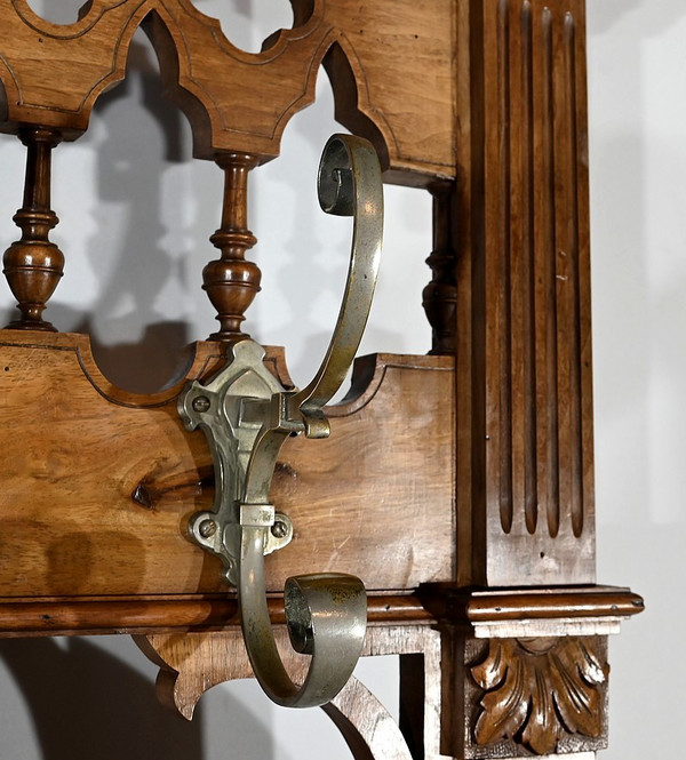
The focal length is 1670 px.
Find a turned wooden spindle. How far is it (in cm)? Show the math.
Position in the image: (232, 245)
Edge pixels: (230, 341), (237, 153)
Size in pixels = sqrt((237 - 230)^2 + (341 - 153)^2) = 188 px
True size ≈ 8.6 cm
Distance from the camera = focal length * true size / size in pixels = 1670 * 8.6 / 188 = 76.4 cm
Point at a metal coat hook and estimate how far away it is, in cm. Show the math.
Position in the image: (261, 437)
Edge pixels: (270, 697), (334, 135)
Size in pixels = sqrt((334 - 270)^2 + (697 - 135)^2) = 566 px
True size ≈ 24.1 cm
Distance from the camera = focal length * true size / size in pixels = 1670 * 24.1 / 566 = 71.1 cm
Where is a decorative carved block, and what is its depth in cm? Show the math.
Position in the image: (541, 695)
Edge pixels: (478, 706), (606, 684)
Size in pixels = sqrt((606 - 478)^2 + (706 - 684)^2) = 130 px
True size ≈ 6.1 cm
Distance from the camera = focal length * true size / size in pixels = 1670 * 6.1 / 130 = 78.4 cm
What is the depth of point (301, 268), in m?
0.981
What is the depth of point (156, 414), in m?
0.741
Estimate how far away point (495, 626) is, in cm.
76.6
